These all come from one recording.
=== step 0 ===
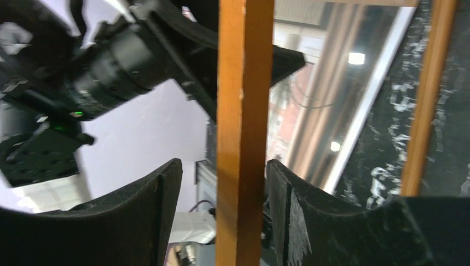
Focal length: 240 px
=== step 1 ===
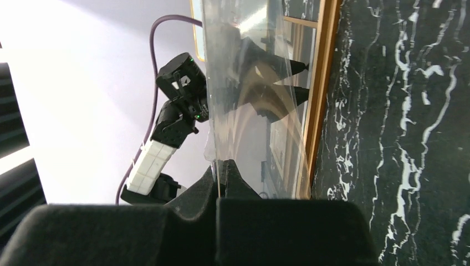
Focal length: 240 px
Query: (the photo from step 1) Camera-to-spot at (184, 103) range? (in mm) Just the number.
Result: 425
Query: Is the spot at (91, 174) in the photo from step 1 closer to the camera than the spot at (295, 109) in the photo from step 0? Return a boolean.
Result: False
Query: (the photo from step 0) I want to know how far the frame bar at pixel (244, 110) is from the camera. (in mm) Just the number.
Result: 122
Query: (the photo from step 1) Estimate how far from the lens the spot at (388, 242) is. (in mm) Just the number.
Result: 234
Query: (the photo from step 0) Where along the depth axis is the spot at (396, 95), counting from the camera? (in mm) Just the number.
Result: 353
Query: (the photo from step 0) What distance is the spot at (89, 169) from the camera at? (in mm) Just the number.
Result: 719
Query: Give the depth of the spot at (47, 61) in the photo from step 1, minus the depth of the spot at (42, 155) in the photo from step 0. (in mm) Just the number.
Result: 660
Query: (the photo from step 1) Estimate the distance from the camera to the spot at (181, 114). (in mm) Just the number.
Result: 436
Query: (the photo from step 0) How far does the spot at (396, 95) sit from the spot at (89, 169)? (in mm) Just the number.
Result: 790
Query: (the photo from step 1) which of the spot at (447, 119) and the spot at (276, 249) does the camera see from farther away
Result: spot at (447, 119)
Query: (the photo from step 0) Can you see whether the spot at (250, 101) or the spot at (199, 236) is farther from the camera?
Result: spot at (199, 236)
